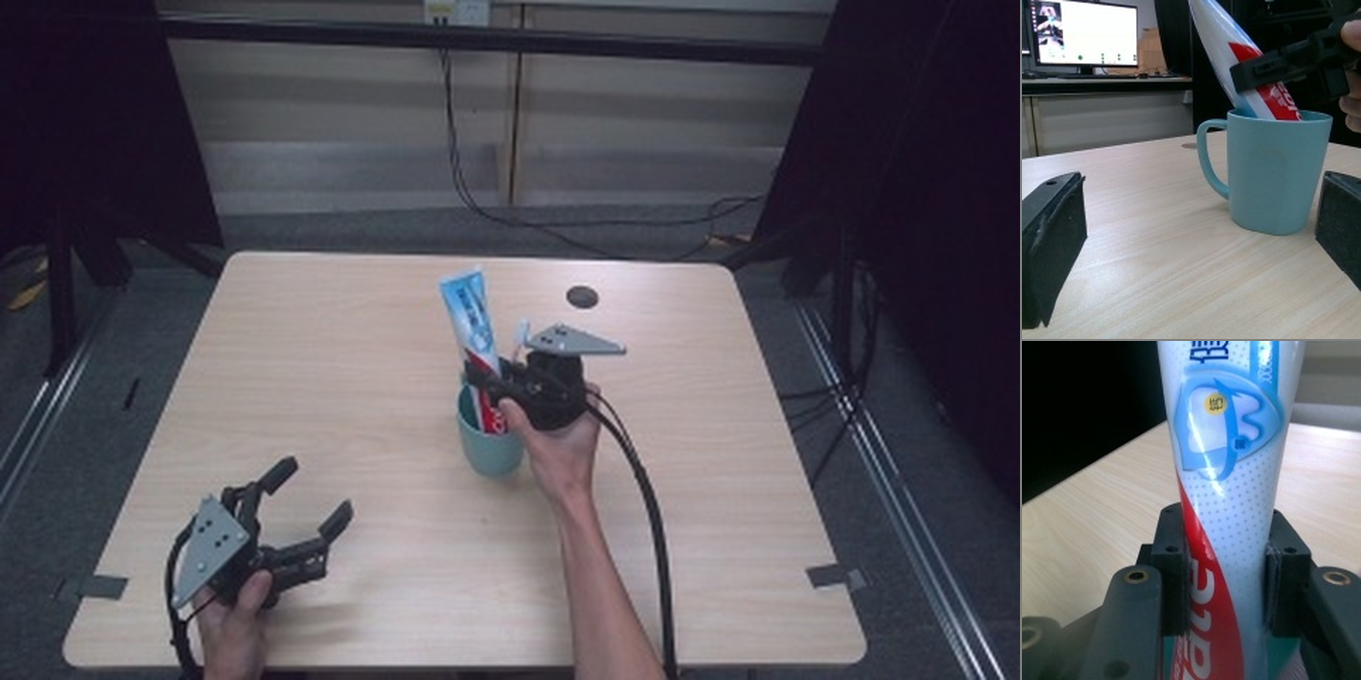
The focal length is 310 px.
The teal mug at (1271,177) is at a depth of twenty-five centimetres.
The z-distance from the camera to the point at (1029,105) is one hundred thirty centimetres.
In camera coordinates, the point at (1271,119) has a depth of twenty-six centimetres.
